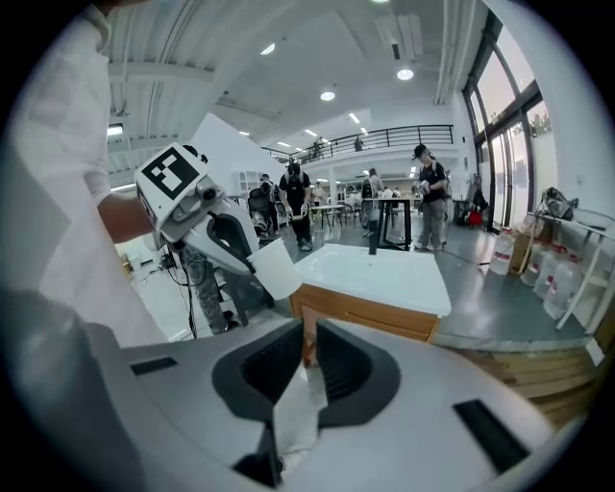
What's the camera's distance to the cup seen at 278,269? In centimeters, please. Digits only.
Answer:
20.8
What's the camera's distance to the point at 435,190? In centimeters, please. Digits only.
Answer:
146.4
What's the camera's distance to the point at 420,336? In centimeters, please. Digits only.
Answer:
32.8
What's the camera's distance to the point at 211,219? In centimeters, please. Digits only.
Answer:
17.8
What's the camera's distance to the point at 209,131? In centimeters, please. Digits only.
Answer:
260.2
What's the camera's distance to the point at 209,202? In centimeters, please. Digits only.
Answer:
17.2
